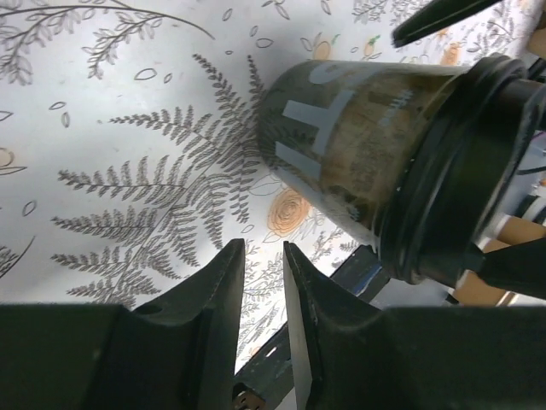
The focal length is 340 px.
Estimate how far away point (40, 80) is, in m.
0.110
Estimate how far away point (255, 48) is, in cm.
15.6
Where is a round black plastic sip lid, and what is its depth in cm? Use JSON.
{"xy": [461, 170], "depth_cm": 9.9}
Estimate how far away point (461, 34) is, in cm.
27.2
